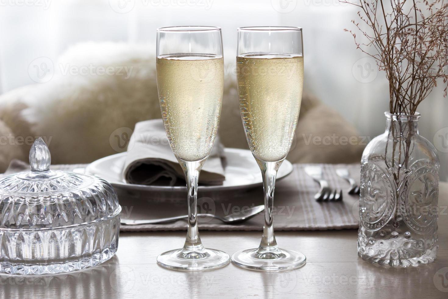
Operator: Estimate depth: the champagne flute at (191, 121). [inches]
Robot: Close to 29.4 inches.
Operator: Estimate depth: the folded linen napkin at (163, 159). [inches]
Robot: Close to 38.2 inches.
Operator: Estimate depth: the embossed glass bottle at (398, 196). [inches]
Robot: Close to 30.3 inches.
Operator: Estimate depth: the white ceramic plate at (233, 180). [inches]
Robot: Close to 39.5 inches.
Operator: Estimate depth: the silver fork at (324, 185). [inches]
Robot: Close to 39.2 inches.
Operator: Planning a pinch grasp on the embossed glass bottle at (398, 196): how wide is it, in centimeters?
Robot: Around 7.4 centimeters, I'd say.
